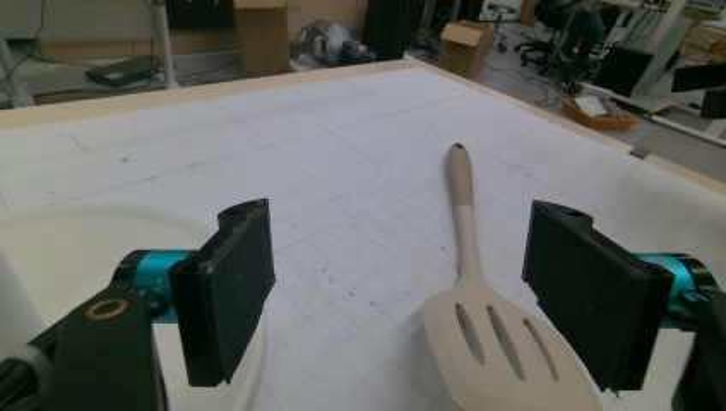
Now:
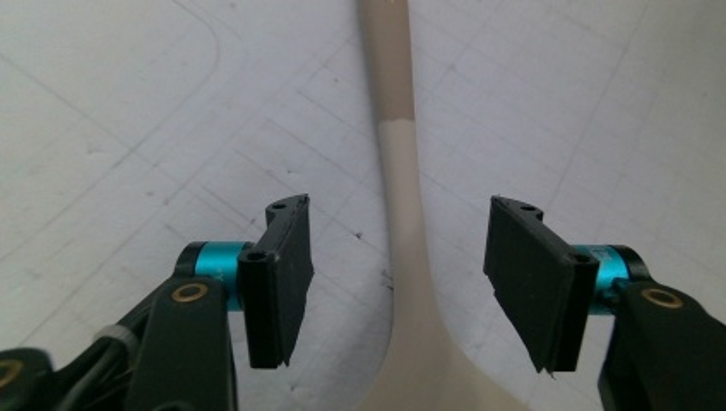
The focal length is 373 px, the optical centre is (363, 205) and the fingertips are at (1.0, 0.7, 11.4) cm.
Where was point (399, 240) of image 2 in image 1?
[464, 250]
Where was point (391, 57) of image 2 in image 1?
[462, 185]
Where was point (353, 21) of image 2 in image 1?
[443, 174]
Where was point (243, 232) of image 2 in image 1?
[387, 234]
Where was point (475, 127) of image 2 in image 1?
[506, 221]
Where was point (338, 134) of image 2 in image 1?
[433, 210]
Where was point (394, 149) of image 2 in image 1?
[463, 219]
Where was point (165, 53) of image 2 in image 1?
[354, 169]
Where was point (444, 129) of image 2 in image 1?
[489, 220]
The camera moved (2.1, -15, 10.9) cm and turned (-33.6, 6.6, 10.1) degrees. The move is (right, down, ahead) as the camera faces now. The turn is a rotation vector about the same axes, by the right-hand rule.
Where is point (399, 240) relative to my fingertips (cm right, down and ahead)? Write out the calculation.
Match in image 1: (464, 250)
Lens distortion: small
With the camera's turn undone = (464, 250) rotated by (33.6, -6.6, -10.1) degrees = (413, 2)
Shift in y = 2 − 240 = -238 px
Pixels from centre = 2 − 205 = -203 px
Depth = (focal length × move down − pixels from centre × move ahead) / shift = (373 × (-15) − (-203) × 10.9) / (-238) = (-5595 − (-2212.7)) / (-238) = -3382.3 / (-238) = 14.2 cm
Right of the camera = (x − centre x) × depth / focal length = (399 − 363) × 14.2 / 373 = 1.4 cm
Down from the camera = (y − centre y) × depth / focal length = (240 − 205) × 14.2 / 373 = 1.3 cm
From the fingertips = (right, down, depth) − fingertips = (1.4, 1.3, 14.2) − (1.0, 0.7, 11.4) = (0.4, 0.6, 2.8) cm
Would closing now pinch that exact spot? no
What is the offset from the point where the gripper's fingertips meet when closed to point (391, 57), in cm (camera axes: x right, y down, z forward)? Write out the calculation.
Match in image 1: (462, 185)
Lens distortion: small
With the camera's turn undone = (462, 185) rotated by (33.6, -6.6, -10.1) degrees = (406, -87)
Shift in y = -87 − 57 = -144 px
Pixels from centre = -87 − 205 = -292 px
Depth = (focal length × move down − pixels from centre × move ahead) / shift = (373 × (-15) − (-292) × 10.9) / (-144) = (-5595 − (-3182.8)) / (-144) = -2412.2 / (-144) = 16.8 cm
Right of the camera = (x − centre x) × depth / focal length = (391 − 363) × 16.8 / 373 = 1.3 cm
Down from the camera = (y − centre y) × depth / focal length = (57 − 205) × 16.8 / 373 = -6.7 cm
From the fingertips = (right, down, depth) − fingertips = (1.3, -6.7, 16.8) − (1.0, 0.7, 11.4) = (0.3, -7.4, 5.4) cm
Would closing now pinch that exact spot? no
